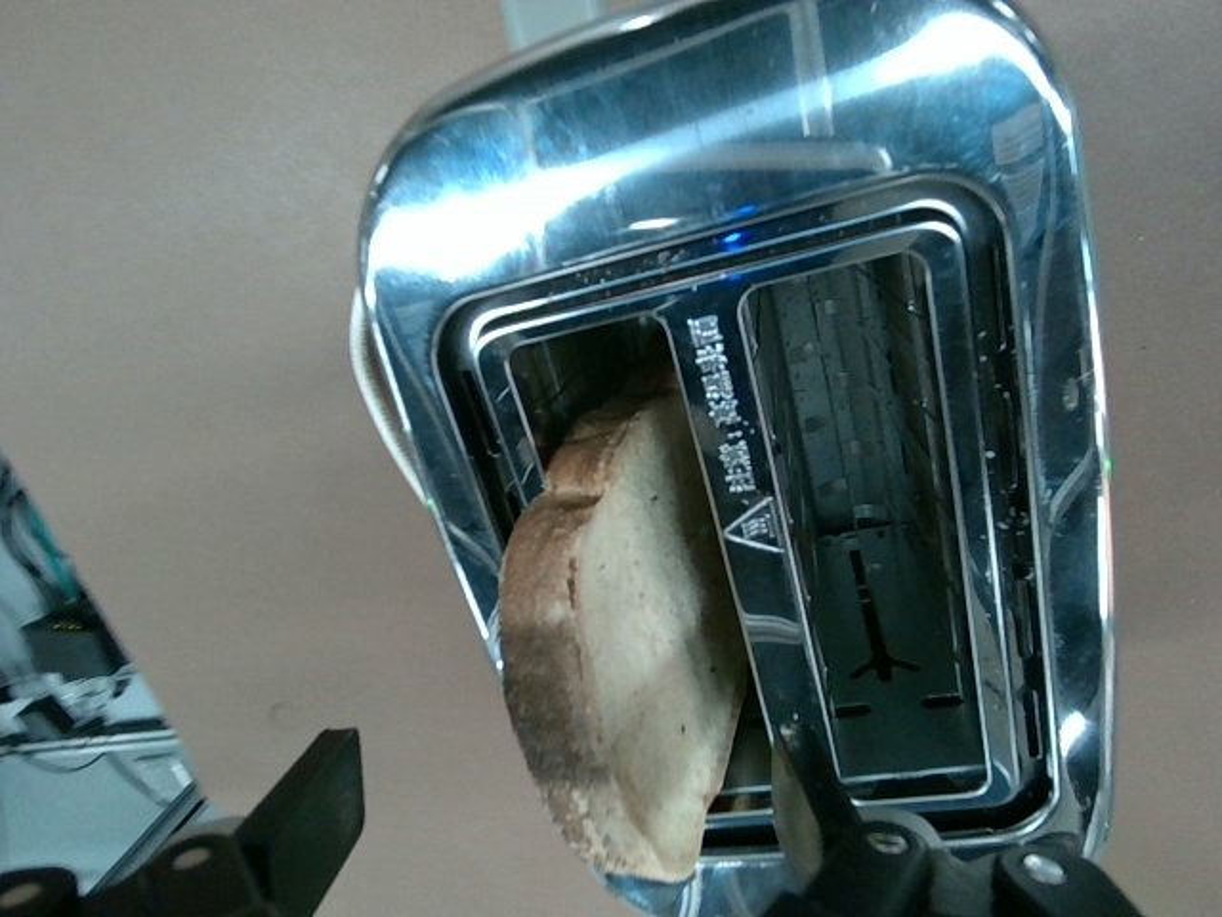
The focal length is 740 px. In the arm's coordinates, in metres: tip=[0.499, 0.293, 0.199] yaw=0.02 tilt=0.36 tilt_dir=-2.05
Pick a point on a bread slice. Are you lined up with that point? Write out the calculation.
Bread slice: pixel (621, 639)
Going straight down, the gripper lands at: (570, 746)
Gap right in the picture: about 0.012 m
Gap up in the picture: about 0.026 m
Picture right, in the arm's axes = (cos(yaw), sin(yaw)) = (cos(0.02), sin(0.02)) = (1.000, 0.020)
Picture up, in the arm's axes = (-sin(yaw), cos(yaw)) = (-0.020, 1.000)
Move = gap right * picture right + gap up * picture up = 0.012 * (1.000, 0.020) + 0.026 * (-0.020, 1.000) = (0.011, 0.026) m
New position = tip + move = (0.499, 0.293) + (0.011, 0.026) = (0.510, 0.319) m
Length of the move = sqrt(0.011^2 + 0.026^2) = 0.028 m
Lined up (within 0.02 m)? 0.028 >= 0.02, so no
